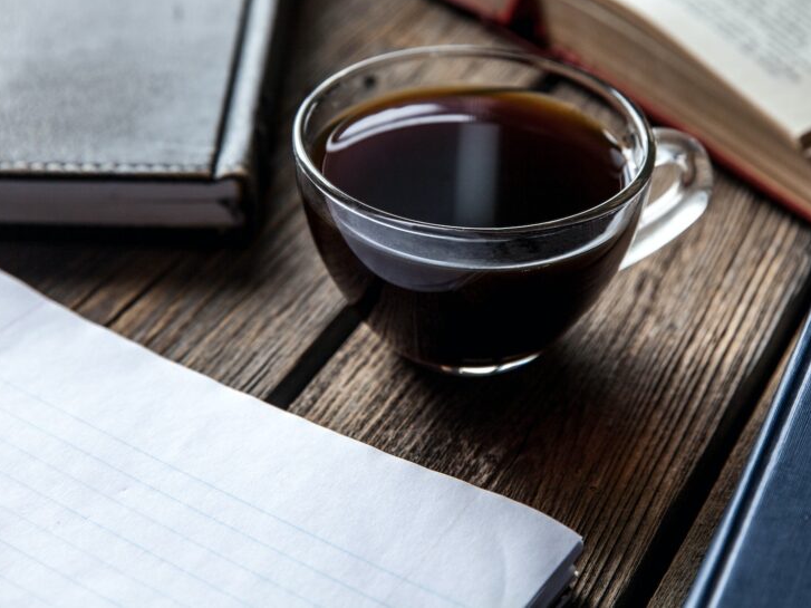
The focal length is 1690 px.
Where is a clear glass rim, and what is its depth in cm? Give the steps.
Pixel: (476, 51)
Endpoints: (292, 134), (652, 144)
Size in the image = sqrt((652 - 292)^2 + (144 - 134)^2) = 360 px
Real size ≈ 9.8 cm
Depth = focal length * real size / size in the image = 1690 * 9.8 / 360 = 46.0 cm
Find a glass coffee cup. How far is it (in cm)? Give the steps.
Pixel: (492, 266)
Endpoints: (314, 234), (707, 196)
Size in the image = sqrt((707 - 314)^2 + (234 - 196)^2) = 395 px
Real size ≈ 10.6 cm
Depth = focal length * real size / size in the image = 1690 * 10.6 / 395 = 45.4 cm
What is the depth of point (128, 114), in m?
0.532
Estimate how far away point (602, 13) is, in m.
0.606
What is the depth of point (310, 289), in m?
0.517
